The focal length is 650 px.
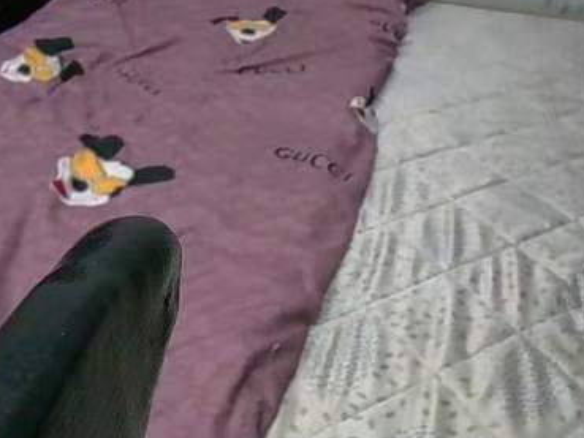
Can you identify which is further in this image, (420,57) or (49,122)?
(420,57)

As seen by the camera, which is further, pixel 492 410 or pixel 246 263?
pixel 246 263

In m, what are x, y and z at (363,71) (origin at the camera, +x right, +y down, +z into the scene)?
(0.104, -0.215, 0.945)

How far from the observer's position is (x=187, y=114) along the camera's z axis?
849 mm

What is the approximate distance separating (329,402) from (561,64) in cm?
80.9

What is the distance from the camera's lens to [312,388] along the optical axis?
520mm

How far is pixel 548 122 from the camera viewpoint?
891 millimetres

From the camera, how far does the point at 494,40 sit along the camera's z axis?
1.142 m

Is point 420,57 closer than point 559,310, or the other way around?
point 559,310

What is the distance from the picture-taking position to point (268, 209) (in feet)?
2.218

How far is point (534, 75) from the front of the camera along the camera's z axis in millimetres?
1023

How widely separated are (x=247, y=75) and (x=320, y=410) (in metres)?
0.566

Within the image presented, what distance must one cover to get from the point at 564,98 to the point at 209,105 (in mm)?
529

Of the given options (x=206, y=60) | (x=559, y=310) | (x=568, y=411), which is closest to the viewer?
(x=568, y=411)

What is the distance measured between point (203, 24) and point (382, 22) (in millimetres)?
297

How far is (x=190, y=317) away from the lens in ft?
1.797

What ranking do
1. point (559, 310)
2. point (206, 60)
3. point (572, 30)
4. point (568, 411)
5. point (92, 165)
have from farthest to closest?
point (572, 30)
point (206, 60)
point (92, 165)
point (559, 310)
point (568, 411)

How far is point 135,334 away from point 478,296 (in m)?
0.560

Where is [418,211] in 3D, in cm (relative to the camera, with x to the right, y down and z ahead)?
(14.1, -0.9, 71.5)

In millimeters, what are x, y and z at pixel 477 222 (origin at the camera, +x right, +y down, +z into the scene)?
(203, 4, 699)

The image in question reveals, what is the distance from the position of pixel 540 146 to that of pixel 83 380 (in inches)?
33.54

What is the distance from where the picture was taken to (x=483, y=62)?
1059 mm

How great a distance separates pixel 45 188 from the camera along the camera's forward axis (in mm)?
705
